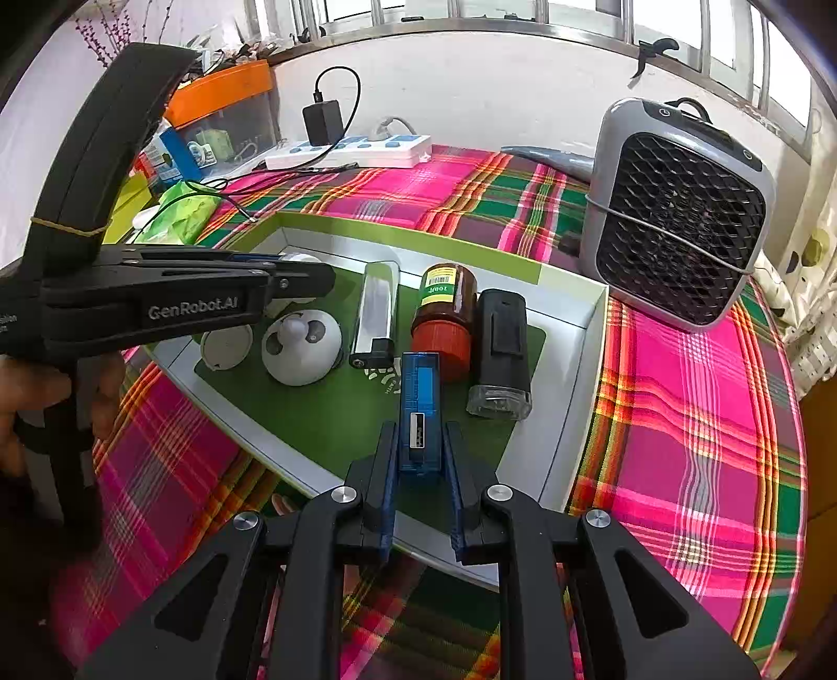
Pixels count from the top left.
Does the blue USB stick have a width larger than 4 cm?
Nope.
Camera-wise, the blue USB stick or the green packet, which is closer?
The blue USB stick sits closer.
Find the distance between the grey fan heater and the camera.
11.7 cm from the camera.
